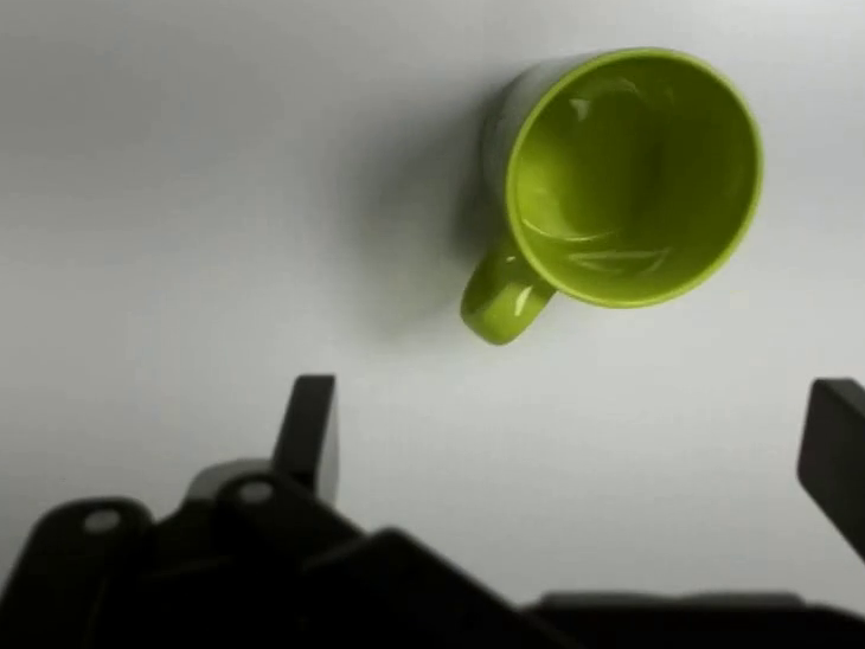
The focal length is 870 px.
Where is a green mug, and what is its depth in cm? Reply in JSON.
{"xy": [621, 141], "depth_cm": 36.4}
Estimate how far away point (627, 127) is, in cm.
36.2
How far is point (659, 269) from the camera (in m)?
0.32
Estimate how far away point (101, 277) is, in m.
0.39
